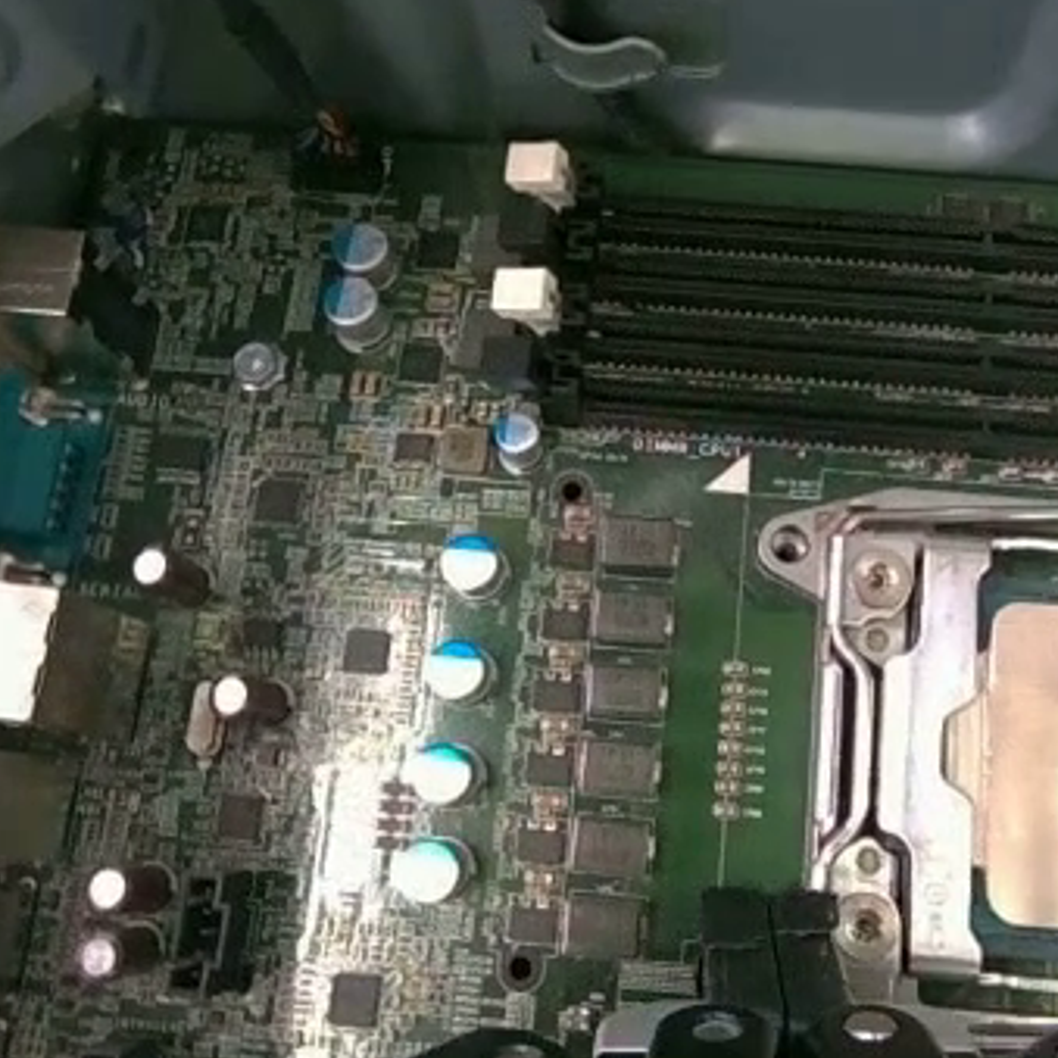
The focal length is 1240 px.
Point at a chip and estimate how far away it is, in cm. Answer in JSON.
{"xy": [607, 847], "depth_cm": 16.3}
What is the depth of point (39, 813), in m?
0.161
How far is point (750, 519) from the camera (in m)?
0.181
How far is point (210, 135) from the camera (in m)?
0.199
